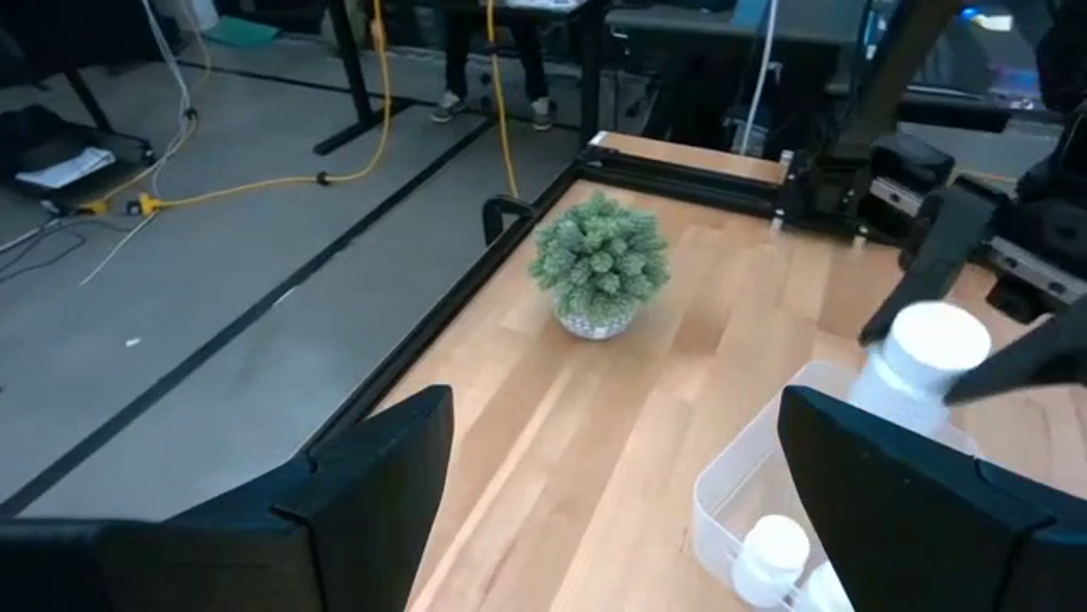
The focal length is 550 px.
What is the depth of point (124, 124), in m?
3.120
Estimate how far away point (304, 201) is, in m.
2.499
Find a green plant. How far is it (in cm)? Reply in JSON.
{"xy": [598, 264], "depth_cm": 52.5}
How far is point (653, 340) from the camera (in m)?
0.603
